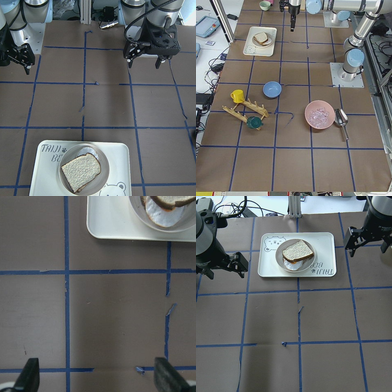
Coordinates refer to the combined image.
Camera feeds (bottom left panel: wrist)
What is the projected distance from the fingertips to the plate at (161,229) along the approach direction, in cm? about 30.0 cm
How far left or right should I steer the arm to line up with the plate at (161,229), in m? right 0.172 m
